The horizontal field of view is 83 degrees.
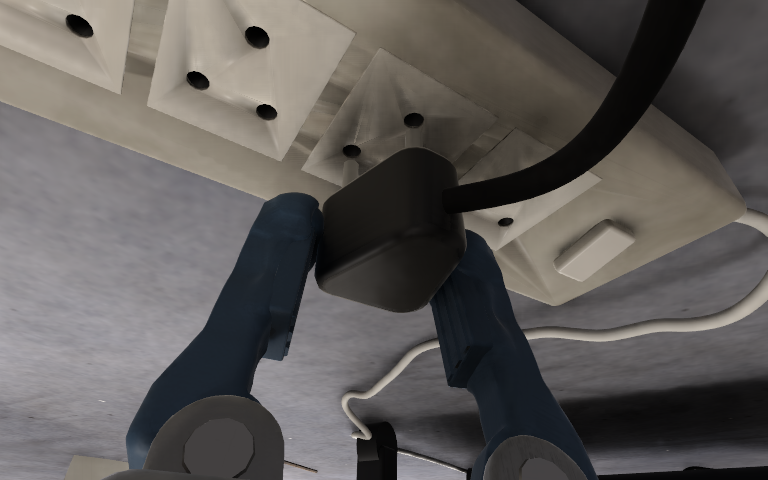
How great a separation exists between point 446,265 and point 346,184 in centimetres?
4.2

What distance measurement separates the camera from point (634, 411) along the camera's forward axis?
50.3cm

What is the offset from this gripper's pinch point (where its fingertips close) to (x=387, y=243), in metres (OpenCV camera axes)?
(0.003, -0.001, -0.028)

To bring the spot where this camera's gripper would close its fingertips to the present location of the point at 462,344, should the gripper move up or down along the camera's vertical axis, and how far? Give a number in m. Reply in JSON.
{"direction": "down", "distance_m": 0.021}

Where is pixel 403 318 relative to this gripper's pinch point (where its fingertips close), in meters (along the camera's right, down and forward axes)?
(0.016, 0.055, 0.189)

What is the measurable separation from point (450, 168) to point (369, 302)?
0.134 feet

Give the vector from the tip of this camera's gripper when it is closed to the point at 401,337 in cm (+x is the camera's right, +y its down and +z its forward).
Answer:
(1.6, 7.5, 21.6)

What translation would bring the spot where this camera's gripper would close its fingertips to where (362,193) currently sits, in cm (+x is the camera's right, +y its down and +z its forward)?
(-0.3, -1.3, -1.5)

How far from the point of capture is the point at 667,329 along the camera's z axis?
0.782 ft

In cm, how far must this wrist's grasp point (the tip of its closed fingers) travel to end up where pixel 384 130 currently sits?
3.4

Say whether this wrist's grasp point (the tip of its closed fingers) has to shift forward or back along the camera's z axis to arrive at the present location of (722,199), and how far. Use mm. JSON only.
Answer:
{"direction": "forward", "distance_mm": 29}

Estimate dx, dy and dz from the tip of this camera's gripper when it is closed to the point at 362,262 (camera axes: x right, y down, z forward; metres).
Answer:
(-0.003, 0.003, -0.023)

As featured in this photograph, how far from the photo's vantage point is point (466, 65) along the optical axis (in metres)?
0.111

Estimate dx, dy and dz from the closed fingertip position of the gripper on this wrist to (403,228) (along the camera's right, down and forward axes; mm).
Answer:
(7, -4, -31)

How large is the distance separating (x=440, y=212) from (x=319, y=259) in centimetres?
3.4

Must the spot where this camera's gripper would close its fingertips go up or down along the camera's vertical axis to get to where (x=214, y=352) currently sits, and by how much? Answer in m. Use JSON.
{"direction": "down", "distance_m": 0.017}

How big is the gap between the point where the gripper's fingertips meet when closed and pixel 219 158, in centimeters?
5.9

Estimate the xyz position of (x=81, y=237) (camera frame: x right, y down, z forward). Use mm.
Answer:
(-165, -1, 235)

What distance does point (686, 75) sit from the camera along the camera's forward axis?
15.2 cm

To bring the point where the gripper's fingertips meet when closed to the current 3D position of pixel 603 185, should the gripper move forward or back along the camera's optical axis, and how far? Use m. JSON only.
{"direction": "forward", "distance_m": 0.023}
